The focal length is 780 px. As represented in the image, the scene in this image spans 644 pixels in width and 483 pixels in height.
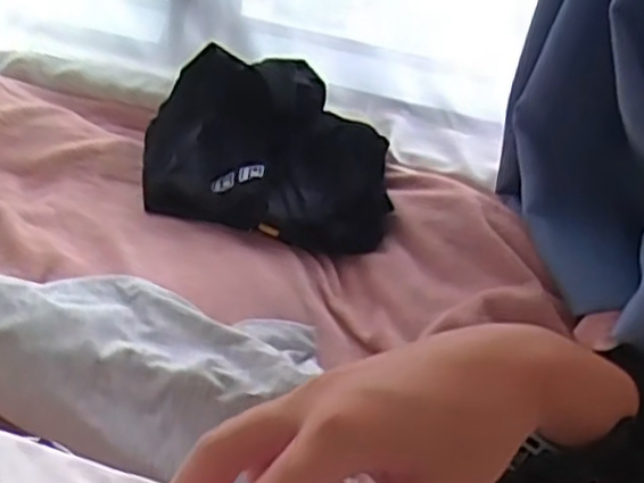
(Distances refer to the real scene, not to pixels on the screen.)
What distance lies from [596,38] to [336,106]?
342 millimetres

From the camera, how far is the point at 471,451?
0.30 meters

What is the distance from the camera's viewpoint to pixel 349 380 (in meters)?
0.30

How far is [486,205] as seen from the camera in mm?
774

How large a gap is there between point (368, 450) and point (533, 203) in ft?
1.63

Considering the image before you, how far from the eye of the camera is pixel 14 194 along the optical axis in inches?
28.83

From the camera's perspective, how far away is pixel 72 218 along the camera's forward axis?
715 millimetres

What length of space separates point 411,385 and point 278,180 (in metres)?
0.52

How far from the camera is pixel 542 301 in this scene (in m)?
0.69

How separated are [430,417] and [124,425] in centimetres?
26.7

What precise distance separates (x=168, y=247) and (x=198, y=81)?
21.9 cm

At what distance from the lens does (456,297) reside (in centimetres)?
70.2

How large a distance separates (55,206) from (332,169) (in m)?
0.28

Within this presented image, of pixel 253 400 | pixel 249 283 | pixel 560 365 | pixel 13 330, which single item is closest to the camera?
pixel 560 365

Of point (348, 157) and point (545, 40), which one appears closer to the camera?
point (545, 40)

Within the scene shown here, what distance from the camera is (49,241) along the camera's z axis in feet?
2.17

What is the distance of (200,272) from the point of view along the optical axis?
686mm

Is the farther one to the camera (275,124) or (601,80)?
(275,124)

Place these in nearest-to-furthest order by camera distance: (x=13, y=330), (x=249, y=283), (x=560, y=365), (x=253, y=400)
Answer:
1. (x=560, y=365)
2. (x=13, y=330)
3. (x=253, y=400)
4. (x=249, y=283)

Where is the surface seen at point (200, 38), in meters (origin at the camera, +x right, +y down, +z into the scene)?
(-0.145, -0.243, 0.936)

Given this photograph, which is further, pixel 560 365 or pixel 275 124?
pixel 275 124

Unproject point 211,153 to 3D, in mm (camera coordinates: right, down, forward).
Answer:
(-114, -90, 802)

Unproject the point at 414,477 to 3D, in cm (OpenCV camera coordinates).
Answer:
(3.5, 9.0, 29.9)
